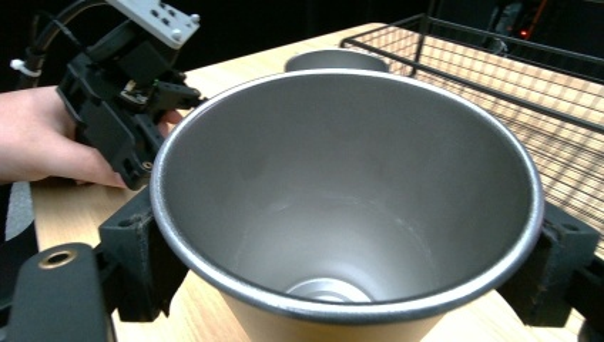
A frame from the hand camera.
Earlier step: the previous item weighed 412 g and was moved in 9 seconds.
Operator: Where along the depth axis is the cup located at column 342, row 214, counting from the camera? I need it in centimeters. Round it.
Robot: about 13 cm
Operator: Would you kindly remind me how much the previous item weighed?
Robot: The previous item weighed 412 g.
Operator: Camera distance of the surface at column 581, row 194? I need it in centimeters. Round it.
Robot: about 24 cm
Operator: How far back from the lens is the surface at column 222, row 201? I need it in centimeters. Round it.
Robot: about 9 cm
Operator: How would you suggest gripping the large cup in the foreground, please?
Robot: Hold it gently but firmly by its opposite outer sides, keeping it upright and without squeezing hard enough to dent it.
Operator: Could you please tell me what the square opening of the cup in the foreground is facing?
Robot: The opening of that cup is actually round rather than square, and it faces up towards the camera.
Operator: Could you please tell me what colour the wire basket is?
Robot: The wire basket is black.
